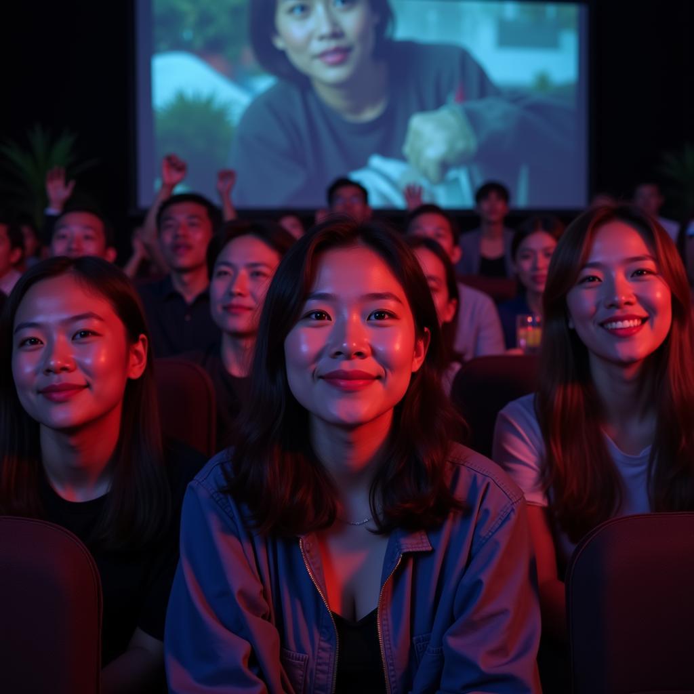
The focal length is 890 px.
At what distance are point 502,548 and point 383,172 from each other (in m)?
6.63

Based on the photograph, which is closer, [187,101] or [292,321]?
[292,321]

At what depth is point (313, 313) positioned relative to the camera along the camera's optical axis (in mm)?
1306

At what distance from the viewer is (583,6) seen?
803 cm

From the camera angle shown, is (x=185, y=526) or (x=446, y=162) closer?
(x=185, y=526)

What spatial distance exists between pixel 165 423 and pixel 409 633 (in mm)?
999

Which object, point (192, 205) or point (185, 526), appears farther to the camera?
point (192, 205)

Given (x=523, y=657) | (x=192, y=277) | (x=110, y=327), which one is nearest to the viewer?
(x=523, y=657)

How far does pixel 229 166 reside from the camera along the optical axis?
24.4ft

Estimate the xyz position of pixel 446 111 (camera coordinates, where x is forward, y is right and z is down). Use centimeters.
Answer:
(775, 87, -206)

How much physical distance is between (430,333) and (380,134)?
21.1 feet

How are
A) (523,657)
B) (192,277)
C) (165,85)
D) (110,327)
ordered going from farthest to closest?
(165,85) → (192,277) → (110,327) → (523,657)

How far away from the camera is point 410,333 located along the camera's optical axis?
4.37ft

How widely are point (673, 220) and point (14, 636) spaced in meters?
8.47

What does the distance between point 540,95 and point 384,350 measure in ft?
23.7

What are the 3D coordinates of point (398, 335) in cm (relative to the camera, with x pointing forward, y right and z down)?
(130, 8, -2)

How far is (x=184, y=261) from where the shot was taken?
389cm

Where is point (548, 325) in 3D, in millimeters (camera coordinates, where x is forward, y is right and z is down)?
(1845, 420, -44)

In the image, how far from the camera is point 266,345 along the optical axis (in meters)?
1.36

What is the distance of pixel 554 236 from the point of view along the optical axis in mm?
4023

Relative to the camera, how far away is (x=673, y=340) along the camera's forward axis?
5.68 feet

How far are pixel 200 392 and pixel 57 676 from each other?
1.03 meters

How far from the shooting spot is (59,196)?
232 inches
